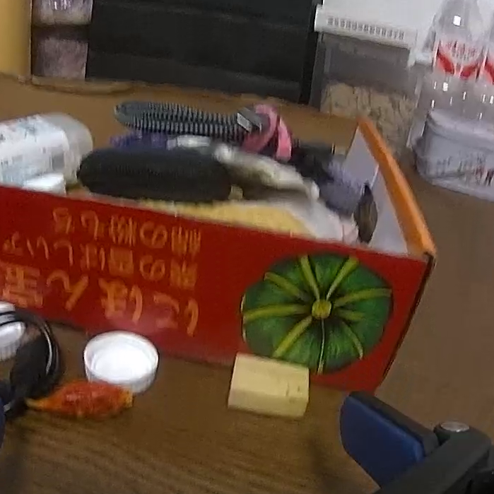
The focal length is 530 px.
<question>If some code reports x(the white cap @ x=122, y=360) < x(the small tan block @ x=263, y=386) for this photo, which way across the image, left or right, does its x-axis run?</question>
<answer>right</answer>
<question>Turn the photo upside down with a half-turn. Is the small tan block @ x=263, y=386 then to the right or left of the white cap @ x=122, y=360?</question>
<answer>left</answer>
